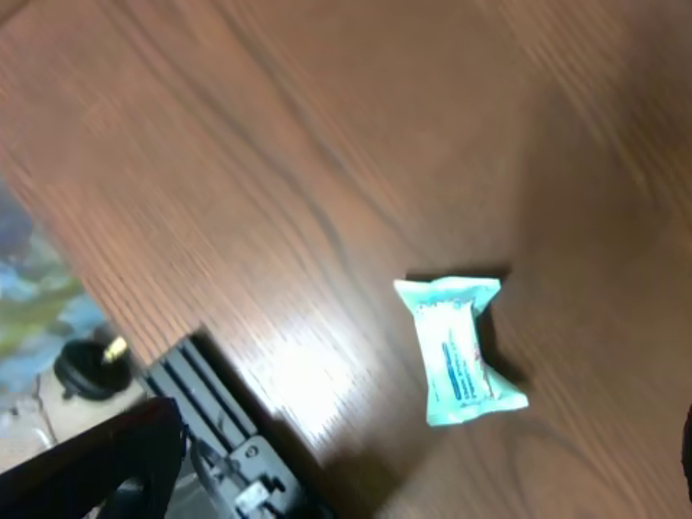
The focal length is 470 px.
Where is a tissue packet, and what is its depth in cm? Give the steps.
Pixel: (473, 394)
Edges: (445, 277), (479, 416)
Apparent size = √((479 - 445)² + (416 - 277)²) = 143 px
Real size ≈ 11.9 cm
Distance = focal length · real size / apparent size = 470 · 11.9 / 143 = 39.1 cm
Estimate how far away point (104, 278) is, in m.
0.431
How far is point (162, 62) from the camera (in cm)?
43.3
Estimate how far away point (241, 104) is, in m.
0.428
